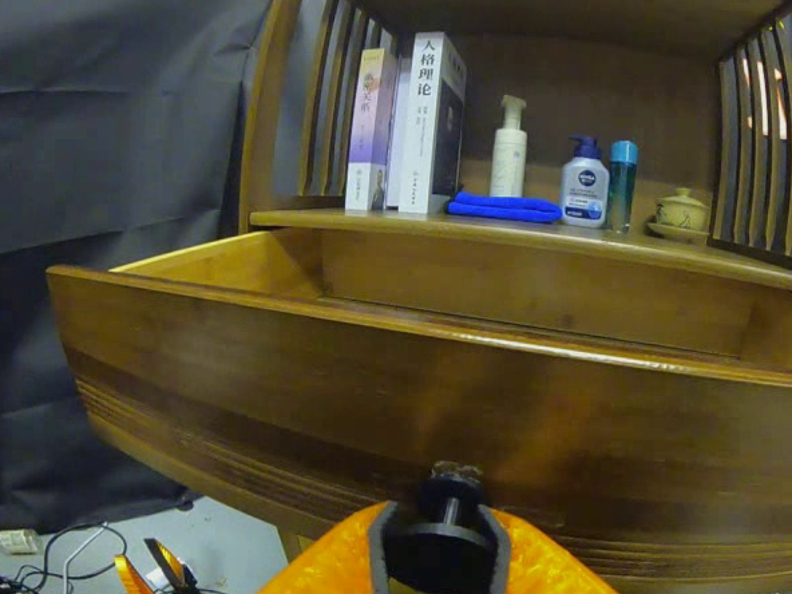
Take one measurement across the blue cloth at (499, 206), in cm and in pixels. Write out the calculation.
Actual span ~ 13.4 cm
Edges: (449, 202), (560, 212)
Span in pixels = sqrt((560 - 449)**2 + (212 - 202)**2) = 111 px
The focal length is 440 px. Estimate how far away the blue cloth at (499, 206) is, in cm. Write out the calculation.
Distance from the camera = focal length * actual span / span in pixels = 440 * 13.4 / 111 = 53.1 cm
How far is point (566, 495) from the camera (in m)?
0.157
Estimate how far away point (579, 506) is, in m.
0.158
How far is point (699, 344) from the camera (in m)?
0.413
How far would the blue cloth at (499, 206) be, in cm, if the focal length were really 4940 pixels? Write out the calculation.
Distance from the camera = focal length * actual span / span in pixels = 4940 * 13.4 / 111 = 596.4 cm
